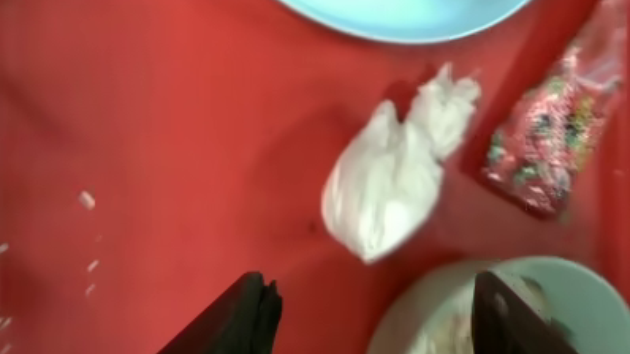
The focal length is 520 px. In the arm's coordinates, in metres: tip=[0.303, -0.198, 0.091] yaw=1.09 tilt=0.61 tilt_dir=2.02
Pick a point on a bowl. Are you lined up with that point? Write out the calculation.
Bowl: pixel (603, 315)
Where the gripper would land if lowered straight down: (262, 212)
Gap right in the picture ≈ 0.121 m
Gap up in the picture ≈ -0.039 m
Picture right, in the arm's axes = (cos(yaw), sin(yaw)) = (cos(1.09), sin(1.09)) = (0.462, 0.887)
Picture up, in the arm's axes = (-sin(yaw), cos(yaw)) = (-0.887, 0.462)
Move = gap right * picture right + gap up * picture up = 0.121 * (0.462, 0.887) + (-0.039) * (-0.887, 0.462) = (0.090, 0.089) m
Target = tip + move = (0.303, -0.198) + (0.090, 0.089) = (0.393, -0.109) m
Distance to move = sqrt(0.090^2 + 0.089^2) = 0.127 m
Lined up (within 0.02 m)? 0.127 >= 0.02, so no
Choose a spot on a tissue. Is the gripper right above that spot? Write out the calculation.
Tissue: pixel (390, 173)
Where the gripper would land if lowered straight down: (262, 212)
Gap right in the picture ≈ 0.038 m
Gap up in the picture ≈ 0.016 m
Picture right, in the arm's axes = (cos(yaw), sin(yaw)) = (cos(1.09), sin(1.09)) = (0.462, 0.887)
Picture up, in the arm's axes = (-sin(yaw), cos(yaw)) = (-0.887, 0.462)
Move = gap right * picture right + gap up * picture up = 0.038 * (0.462, 0.887) + 0.016 * (-0.887, 0.462) = (0.003, 0.041) m
Target = tip + move = (0.303, -0.198) + (0.003, 0.041) = (0.306, -0.157) m
Distance to move = sqrt(0.003^2 + 0.041^2) = 0.041 m
Lined up (within 0.02 m)? 0.041 >= 0.02, so no
